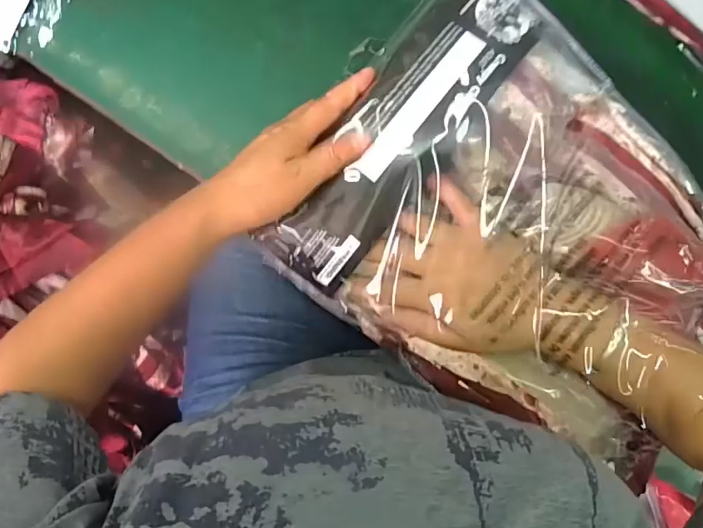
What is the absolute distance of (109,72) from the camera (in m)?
0.438

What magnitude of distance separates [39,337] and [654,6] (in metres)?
0.625

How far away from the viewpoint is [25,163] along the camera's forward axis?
54.1 centimetres

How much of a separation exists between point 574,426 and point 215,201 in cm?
31.3

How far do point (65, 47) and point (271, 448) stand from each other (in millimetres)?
449

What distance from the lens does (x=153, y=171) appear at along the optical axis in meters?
0.676

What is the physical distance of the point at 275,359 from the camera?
1.661 feet

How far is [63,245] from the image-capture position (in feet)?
1.730

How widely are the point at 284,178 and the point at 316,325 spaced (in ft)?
0.695

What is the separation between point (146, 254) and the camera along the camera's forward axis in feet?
1.056

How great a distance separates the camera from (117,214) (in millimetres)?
600

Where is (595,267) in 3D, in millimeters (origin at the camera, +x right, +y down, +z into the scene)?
(186, 4, 360)

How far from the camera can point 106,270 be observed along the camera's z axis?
31.3 centimetres

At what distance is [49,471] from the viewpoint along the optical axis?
0.219 m

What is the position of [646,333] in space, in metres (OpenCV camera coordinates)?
(0.210, 0.052, 0.320)

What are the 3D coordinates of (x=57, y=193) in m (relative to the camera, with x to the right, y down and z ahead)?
(-0.372, -0.085, 0.570)
